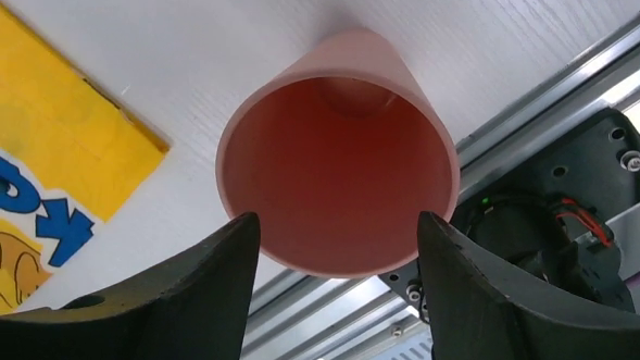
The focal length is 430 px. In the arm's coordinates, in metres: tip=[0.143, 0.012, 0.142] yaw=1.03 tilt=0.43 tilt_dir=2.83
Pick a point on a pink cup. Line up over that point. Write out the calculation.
Pink cup: at (337, 172)
Spot straight below the gripper: (361, 99)
Offset right in the picture ≈ -0.008 m
Offset up in the picture ≈ -0.021 m
Picture right, in the arm's axes = (cos(yaw), sin(yaw)) = (cos(1.03), sin(1.03)) = (0.515, 0.857)
Picture up, in the arm's axes = (-sin(yaw), cos(yaw)) = (-0.857, 0.515)
Move = offset right · picture right + offset up · picture up = -0.008 · (0.515, 0.857) + (-0.021) · (-0.857, 0.515) = (0.014, -0.018) m
Target = tip + move = (0.143, 0.012) + (0.014, -0.018) = (0.157, -0.006) m
Distance to move = √(0.014² + (-0.018)²) = 0.023 m
Lined up to begin with (within 0.02 m)? 0.023 ≥ 0.02, so no
